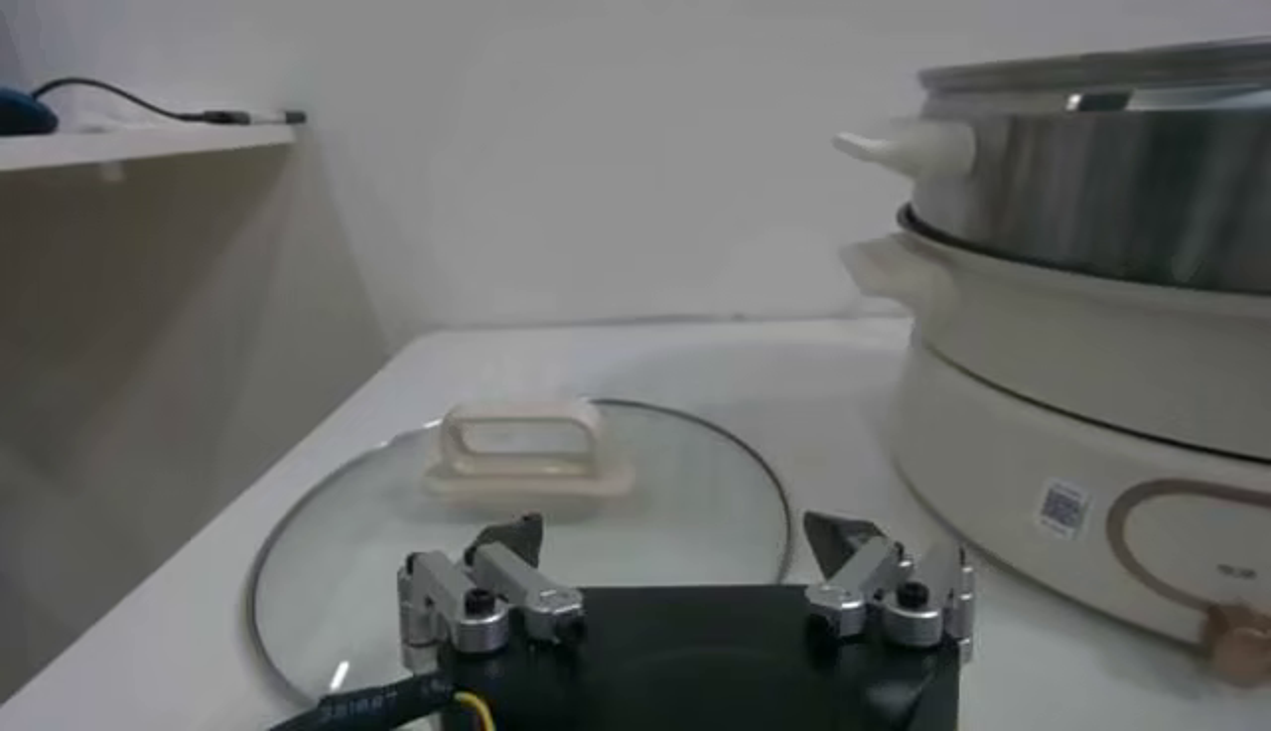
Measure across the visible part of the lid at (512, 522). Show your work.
True span ≈ 28.5 cm
Endpoints: (249, 591), (759, 459)
Span in pixels = √((759 - 249)² + (591 - 459)²) = 527 px
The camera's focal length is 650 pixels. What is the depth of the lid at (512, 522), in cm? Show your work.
Depth = focal length · true span / span in pixels = 650 · 28.5 / 527 = 35.2 cm
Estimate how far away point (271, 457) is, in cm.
76.4
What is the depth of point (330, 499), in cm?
39.2
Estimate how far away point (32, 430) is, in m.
0.774
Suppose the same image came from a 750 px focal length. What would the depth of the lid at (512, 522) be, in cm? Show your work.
Depth = focal length · true span / span in pixels = 750 · 28.5 / 527 = 40.6 cm
